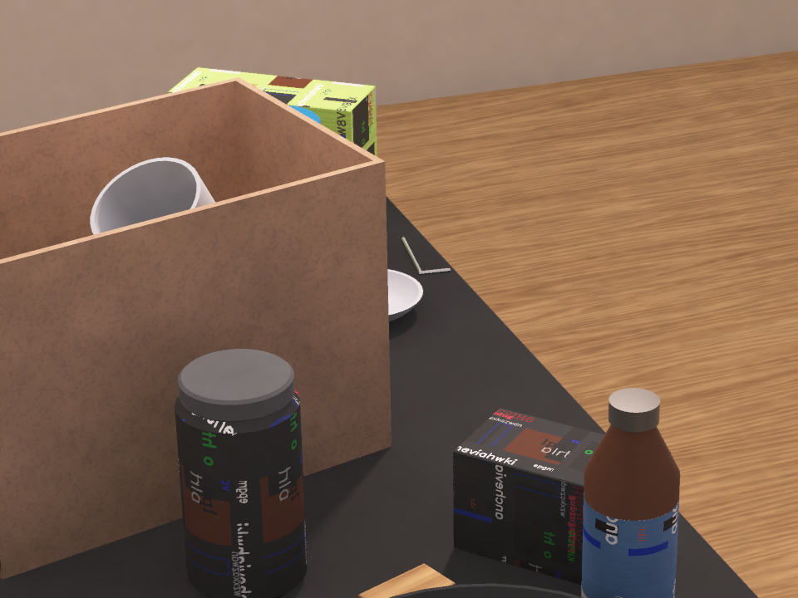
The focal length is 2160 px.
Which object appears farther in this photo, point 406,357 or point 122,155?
point 406,357

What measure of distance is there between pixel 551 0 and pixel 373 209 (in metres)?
2.79

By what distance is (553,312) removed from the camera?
335.4 centimetres

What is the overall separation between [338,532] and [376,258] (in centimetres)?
18.8

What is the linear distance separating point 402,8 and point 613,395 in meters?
2.89

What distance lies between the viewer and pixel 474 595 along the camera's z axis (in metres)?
1.30

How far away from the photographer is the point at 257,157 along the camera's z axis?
1.60 metres

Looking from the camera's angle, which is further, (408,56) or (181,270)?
(408,56)

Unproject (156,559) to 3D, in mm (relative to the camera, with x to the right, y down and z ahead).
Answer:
(-159, 171, 1419)

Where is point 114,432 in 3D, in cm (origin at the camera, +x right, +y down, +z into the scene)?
(-18.5, 8.7, 140.7)

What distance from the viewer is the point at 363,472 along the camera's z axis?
4.968 feet

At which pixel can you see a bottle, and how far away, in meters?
(631,505), 1.266 meters

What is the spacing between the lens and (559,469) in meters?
1.37

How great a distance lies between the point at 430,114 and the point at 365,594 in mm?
2840

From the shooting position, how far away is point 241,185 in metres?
1.63

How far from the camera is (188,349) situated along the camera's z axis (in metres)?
1.42

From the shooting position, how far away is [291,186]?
1.41 metres

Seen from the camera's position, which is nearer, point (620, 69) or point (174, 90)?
point (174, 90)
